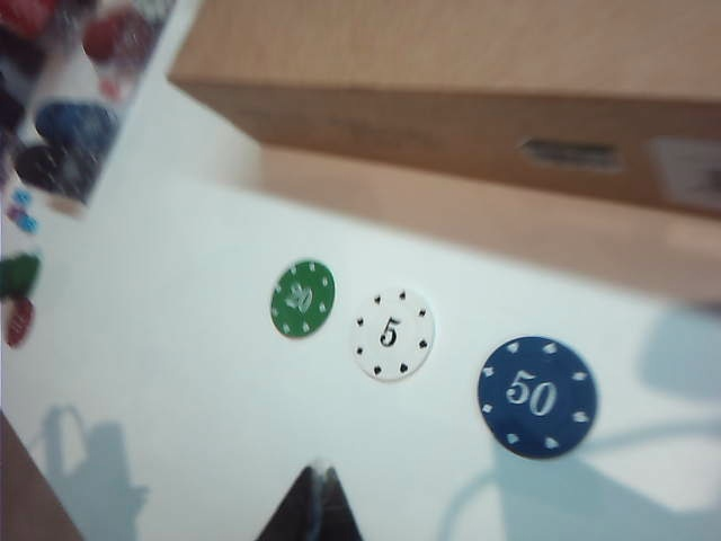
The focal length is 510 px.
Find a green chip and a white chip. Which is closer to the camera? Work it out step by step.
Green chip: at (301, 304), depth ≈ 24.2 cm
White chip: at (394, 327), depth ≈ 20.9 cm
Depths: 20.9 < 24.2
Answer: white chip
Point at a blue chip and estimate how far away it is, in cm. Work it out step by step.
Position in the image: (536, 389)
Endpoints: (537, 337), (537, 458)
Apparent size = 458 - 337 = 121 px
Physical size ≈ 3.8 cm
Distance = focal length · physical size / apparent size = 510 · 3.8 / 121 = 16.0 cm
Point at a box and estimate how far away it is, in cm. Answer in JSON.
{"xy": [579, 96], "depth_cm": 12.4}
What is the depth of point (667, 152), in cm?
13.1
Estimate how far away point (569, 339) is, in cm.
16.9
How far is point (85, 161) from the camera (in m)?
0.40
